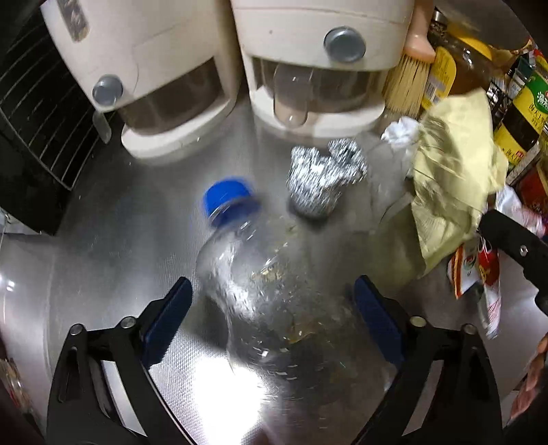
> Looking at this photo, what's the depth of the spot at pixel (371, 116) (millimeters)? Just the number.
172
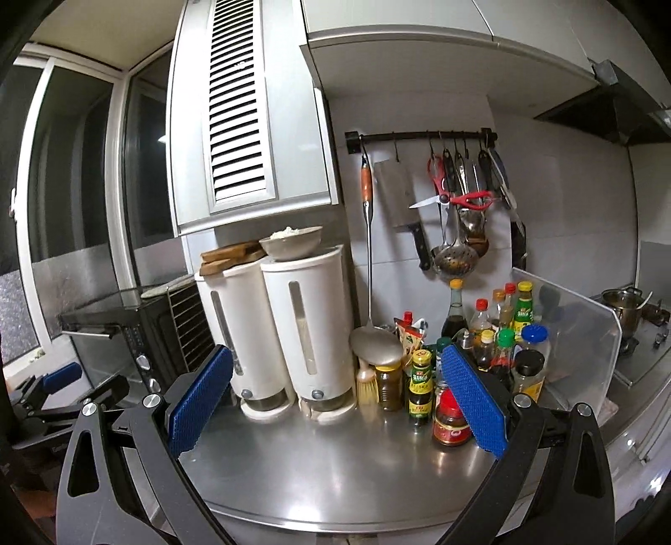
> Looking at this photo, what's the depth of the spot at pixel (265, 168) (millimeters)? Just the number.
525
